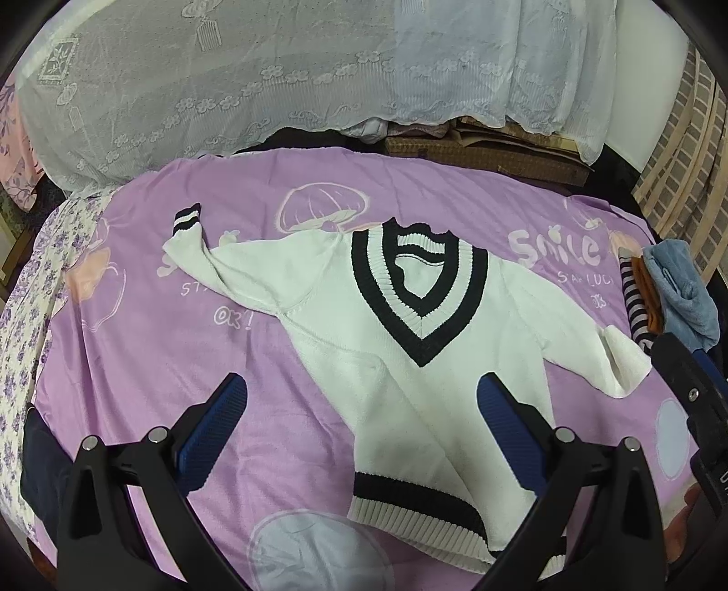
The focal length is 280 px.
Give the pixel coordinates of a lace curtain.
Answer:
(273,68)

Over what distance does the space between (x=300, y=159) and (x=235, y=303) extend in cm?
35.7

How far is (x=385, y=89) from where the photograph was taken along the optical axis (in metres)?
0.505

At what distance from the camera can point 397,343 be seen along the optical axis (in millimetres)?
316

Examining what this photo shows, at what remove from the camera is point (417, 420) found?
257 millimetres

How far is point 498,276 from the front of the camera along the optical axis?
1.249 ft

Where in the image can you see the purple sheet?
(137, 364)

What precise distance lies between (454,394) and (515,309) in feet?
0.534

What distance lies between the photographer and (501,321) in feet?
1.106

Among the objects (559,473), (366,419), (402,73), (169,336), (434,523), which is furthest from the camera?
(402,73)

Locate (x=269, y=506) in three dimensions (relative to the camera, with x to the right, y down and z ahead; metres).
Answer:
(-0.090, 0.203, 0.207)

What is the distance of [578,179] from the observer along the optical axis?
66.9 cm

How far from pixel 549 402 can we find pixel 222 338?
1.327 ft

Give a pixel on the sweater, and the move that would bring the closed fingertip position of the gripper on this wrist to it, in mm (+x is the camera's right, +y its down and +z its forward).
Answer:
(401, 364), offset (44, 37, 170)

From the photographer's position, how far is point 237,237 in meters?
0.412

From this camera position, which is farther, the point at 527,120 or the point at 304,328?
the point at 527,120

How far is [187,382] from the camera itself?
0.875ft

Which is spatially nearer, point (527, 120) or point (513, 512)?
point (513, 512)

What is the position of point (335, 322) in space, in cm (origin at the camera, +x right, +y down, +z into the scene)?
(-3.1, 2.8, 33.0)

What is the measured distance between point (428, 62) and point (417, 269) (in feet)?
1.594
